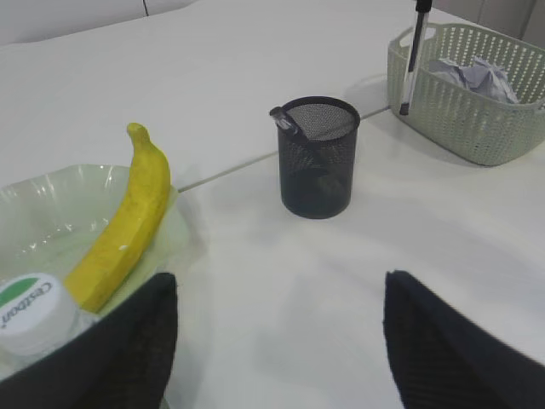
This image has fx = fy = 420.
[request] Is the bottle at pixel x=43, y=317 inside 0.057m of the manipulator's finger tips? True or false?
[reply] False.
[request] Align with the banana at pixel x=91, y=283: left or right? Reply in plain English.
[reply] That's left.
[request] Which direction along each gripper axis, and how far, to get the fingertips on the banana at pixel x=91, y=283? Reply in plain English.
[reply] It's 0.158m left, 0.130m down and 0.204m forward in the gripper's frame.
